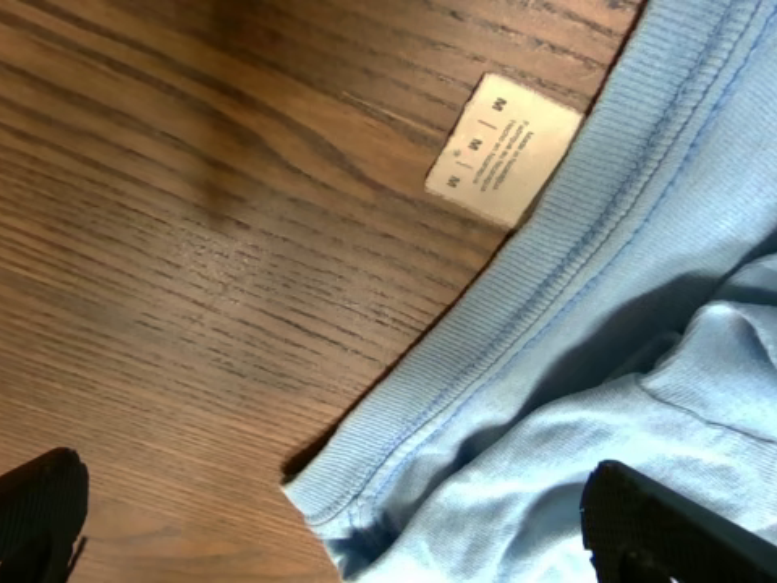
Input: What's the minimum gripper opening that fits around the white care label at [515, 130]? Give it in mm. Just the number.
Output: 23
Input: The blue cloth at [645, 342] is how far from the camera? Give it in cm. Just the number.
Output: 13.4
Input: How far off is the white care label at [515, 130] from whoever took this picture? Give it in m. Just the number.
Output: 0.106
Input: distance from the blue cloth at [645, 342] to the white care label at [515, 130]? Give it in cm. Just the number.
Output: 6.8
